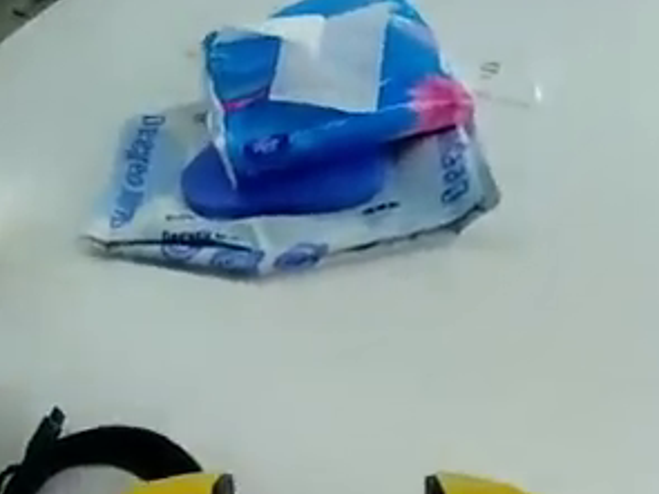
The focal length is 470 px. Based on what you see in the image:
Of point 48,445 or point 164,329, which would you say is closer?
point 48,445

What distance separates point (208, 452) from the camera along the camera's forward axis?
176 mm

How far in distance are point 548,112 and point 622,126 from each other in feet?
0.18

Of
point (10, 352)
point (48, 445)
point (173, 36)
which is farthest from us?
point (173, 36)

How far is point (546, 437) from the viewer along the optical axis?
164 millimetres

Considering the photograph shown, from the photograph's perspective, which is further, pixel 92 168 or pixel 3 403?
pixel 92 168

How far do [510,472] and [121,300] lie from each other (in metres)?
0.20

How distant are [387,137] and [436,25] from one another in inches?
8.09

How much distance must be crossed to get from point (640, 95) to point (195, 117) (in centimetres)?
32.6

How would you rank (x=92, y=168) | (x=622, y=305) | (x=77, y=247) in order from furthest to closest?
(x=92, y=168), (x=77, y=247), (x=622, y=305)

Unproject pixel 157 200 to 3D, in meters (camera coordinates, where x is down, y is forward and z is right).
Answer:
(-0.027, 0.253, -0.096)

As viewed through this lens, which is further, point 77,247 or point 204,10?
point 204,10

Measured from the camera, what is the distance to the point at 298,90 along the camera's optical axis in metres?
0.22

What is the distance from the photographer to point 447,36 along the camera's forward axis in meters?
0.36

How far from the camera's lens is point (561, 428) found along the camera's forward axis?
0.17m

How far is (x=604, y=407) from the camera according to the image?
16.6 cm

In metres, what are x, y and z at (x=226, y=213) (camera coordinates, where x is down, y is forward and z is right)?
(-0.018, 0.243, -0.053)

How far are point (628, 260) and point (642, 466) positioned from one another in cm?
10.5

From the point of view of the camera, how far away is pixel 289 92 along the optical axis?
0.22m

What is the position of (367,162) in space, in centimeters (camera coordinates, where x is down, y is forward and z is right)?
(-4.5, 24.5, 2.0)

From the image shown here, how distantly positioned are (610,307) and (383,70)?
0.524 feet

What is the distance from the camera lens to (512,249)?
221 millimetres

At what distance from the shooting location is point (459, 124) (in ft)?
0.80
